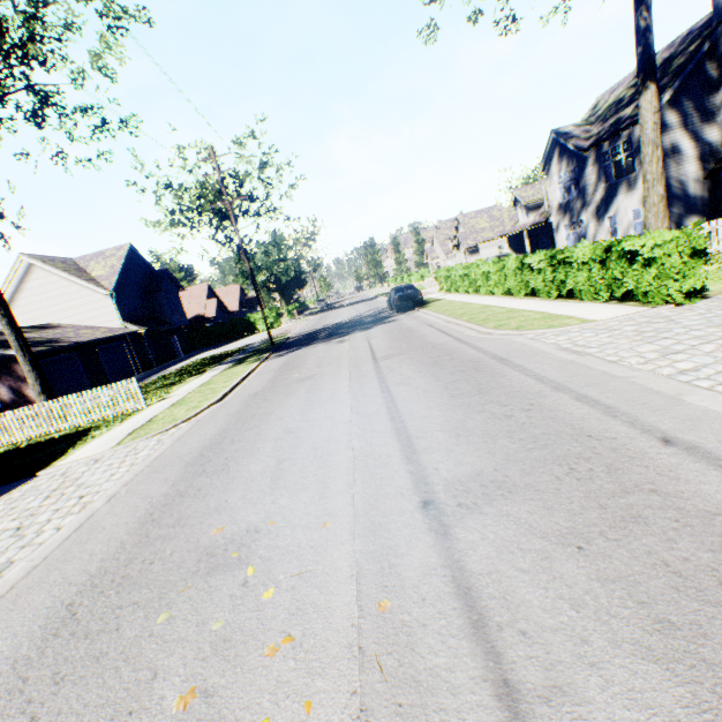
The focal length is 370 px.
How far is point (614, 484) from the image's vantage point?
359 cm

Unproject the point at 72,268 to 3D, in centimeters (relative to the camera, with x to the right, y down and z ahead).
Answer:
(-2405, -776, 3051)

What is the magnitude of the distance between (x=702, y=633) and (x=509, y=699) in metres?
1.21

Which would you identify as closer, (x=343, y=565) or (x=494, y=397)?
(x=343, y=565)

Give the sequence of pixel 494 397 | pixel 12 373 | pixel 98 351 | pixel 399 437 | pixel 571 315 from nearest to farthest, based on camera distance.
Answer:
pixel 399 437 < pixel 494 397 < pixel 571 315 < pixel 12 373 < pixel 98 351

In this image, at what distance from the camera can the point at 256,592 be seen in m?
3.45

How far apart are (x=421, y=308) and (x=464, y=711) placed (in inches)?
820

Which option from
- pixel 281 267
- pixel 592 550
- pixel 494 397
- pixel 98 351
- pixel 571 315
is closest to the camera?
pixel 592 550

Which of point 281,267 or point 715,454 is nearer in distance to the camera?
point 715,454

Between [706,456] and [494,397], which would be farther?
[494,397]

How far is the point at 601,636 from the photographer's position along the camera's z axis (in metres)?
2.33

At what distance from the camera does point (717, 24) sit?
1790 centimetres

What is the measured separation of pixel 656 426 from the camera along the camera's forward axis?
14.2 feet

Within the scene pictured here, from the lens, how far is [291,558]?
12.4ft

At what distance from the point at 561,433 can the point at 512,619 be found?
109 inches

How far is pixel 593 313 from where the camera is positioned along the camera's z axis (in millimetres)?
10025

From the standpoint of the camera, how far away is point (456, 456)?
4.87 meters

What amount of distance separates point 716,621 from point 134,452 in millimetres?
9937

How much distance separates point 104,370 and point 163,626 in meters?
28.7

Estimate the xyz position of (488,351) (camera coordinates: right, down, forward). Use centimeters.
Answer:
(323, -26, 936)

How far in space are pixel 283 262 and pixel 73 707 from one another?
64.2 metres

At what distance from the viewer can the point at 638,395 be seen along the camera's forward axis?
203 inches

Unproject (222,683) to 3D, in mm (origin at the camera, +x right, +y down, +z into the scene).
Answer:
(-1000, 2317, 2675)
